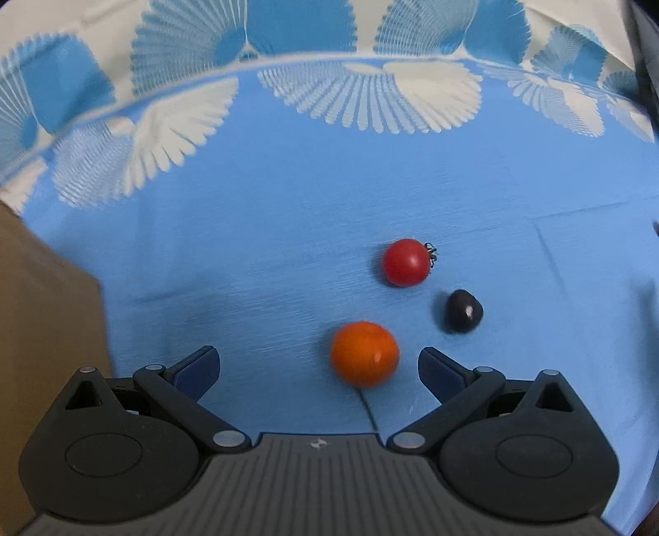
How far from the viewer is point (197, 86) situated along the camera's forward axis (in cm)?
28.9

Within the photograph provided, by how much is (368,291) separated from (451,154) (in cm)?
15.6

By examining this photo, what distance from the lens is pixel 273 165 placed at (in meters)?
0.241

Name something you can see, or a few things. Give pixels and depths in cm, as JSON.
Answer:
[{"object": "blue cloth", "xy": [288, 231], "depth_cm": 21.6}, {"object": "orange fruit", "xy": [364, 353], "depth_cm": 15.4}]

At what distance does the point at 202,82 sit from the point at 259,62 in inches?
2.85

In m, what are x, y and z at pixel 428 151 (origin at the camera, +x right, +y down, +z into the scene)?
(0.095, -0.111, 0.247)

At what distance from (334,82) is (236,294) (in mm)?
251

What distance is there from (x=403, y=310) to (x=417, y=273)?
25 millimetres

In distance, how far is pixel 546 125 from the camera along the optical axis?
27.6 centimetres

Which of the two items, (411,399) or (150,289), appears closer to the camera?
(411,399)

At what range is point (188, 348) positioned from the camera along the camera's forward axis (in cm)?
18.4

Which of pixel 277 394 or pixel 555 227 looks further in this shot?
pixel 555 227

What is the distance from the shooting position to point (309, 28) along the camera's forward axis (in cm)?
27.5

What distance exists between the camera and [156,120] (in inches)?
10.73

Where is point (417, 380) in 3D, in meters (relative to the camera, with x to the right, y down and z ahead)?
(0.058, 0.063, 0.172)

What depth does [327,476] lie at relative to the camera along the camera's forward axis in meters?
0.049

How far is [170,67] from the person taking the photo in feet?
0.861

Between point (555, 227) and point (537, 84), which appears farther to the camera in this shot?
point (537, 84)
